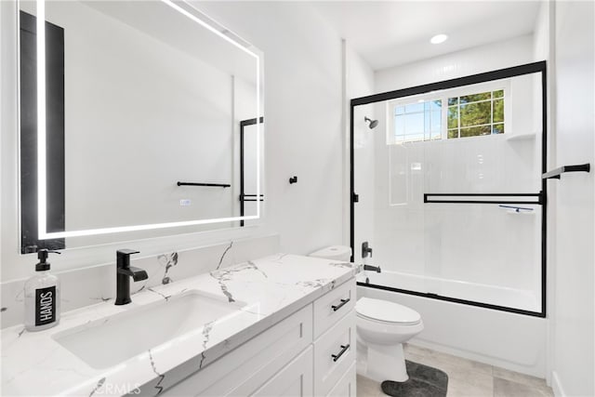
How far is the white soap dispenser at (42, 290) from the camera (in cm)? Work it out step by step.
Endpoints: (41, 249), (41, 330)
Actual span ≈ 20.5 cm
Span in pixels = 330 - 249 = 81 px
Focal length ≈ 290 px
Distance = focal length * actual span / span in pixels = 290 * 20.5 / 81 = 73.4 cm
